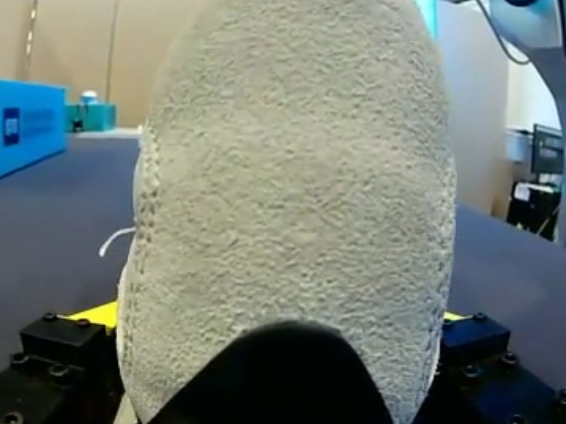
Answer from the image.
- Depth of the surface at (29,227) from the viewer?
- I'd estimate 221 millimeters.
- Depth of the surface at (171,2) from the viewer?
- I'd estimate 1916 millimeters.
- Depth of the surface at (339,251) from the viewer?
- I'd estimate 54 millimeters.
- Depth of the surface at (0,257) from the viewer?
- I'd estimate 166 millimeters.
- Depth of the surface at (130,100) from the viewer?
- I'd estimate 2105 millimeters.
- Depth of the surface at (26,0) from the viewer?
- I'd estimate 1694 millimeters.
